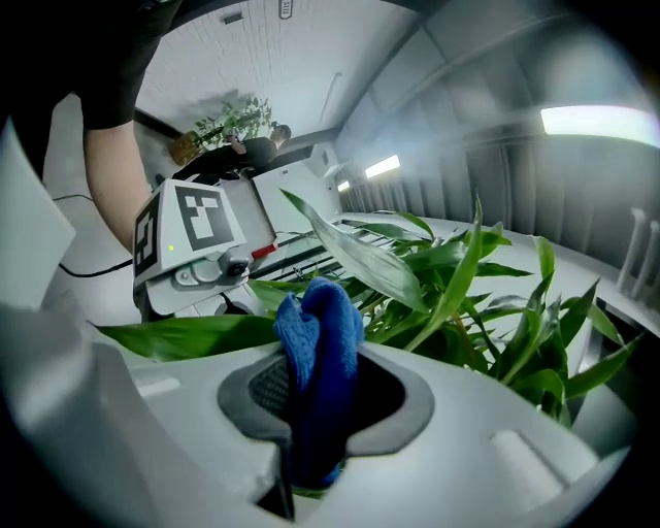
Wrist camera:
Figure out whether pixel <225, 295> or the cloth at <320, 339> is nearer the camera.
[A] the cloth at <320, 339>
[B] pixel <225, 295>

[A]

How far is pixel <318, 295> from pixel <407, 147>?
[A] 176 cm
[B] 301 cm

[B]

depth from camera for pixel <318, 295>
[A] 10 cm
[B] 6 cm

[A]

